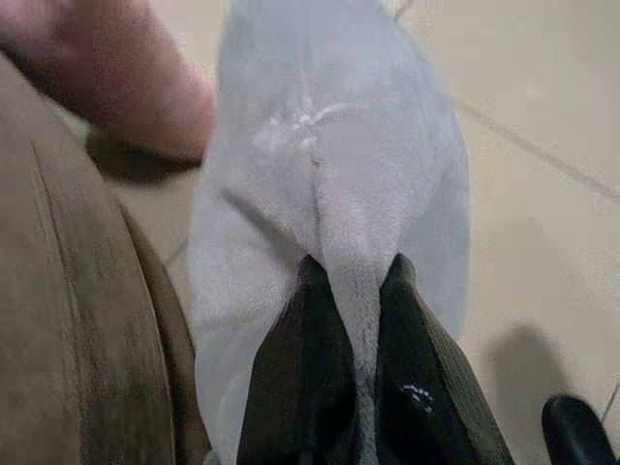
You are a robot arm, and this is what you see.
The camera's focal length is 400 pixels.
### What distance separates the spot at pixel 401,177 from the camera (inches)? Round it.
Roughly 4 in

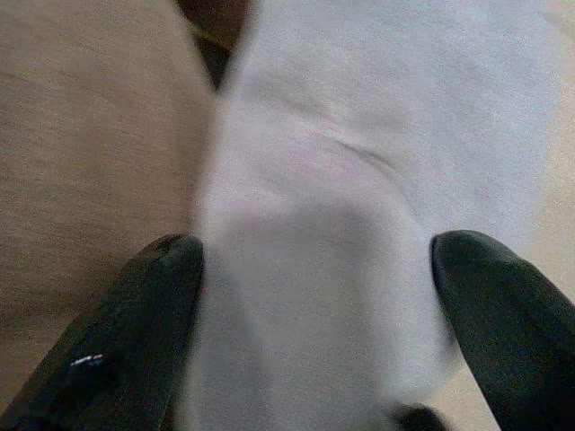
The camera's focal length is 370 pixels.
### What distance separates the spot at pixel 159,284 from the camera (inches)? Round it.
Roughly 3 in

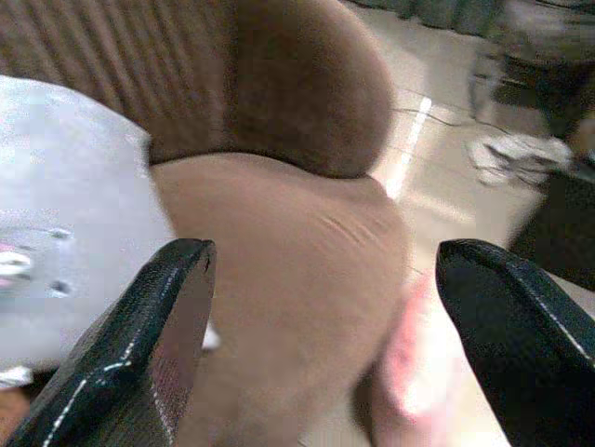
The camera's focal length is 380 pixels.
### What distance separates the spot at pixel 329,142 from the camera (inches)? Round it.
Roughly 25 in

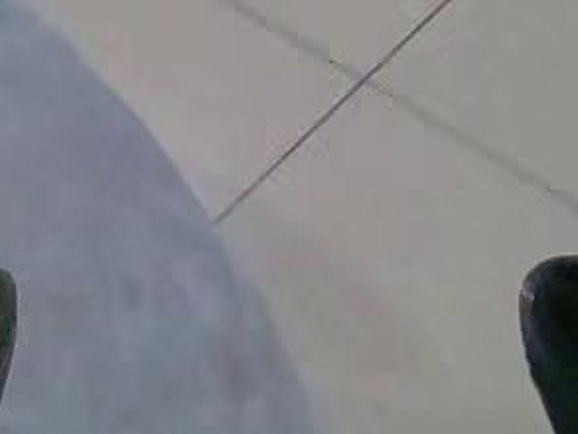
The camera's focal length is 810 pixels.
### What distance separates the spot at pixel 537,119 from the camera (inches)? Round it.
Roughly 28 in

